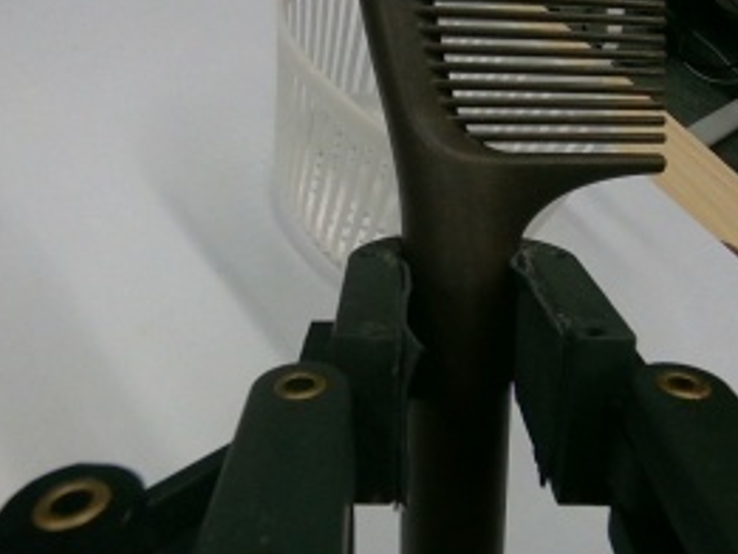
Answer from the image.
far object pixel (21, 289) vs the dark comb at (487, 156) = pixel (21, 289)
pixel (196, 43) camera depth = 33.4 centimetres
sensor-to-pixel (363, 450) distance = 7.6 centimetres
pixel (298, 202) z-depth = 26.5 centimetres
pixel (657, 552) camera range = 6.4 centimetres
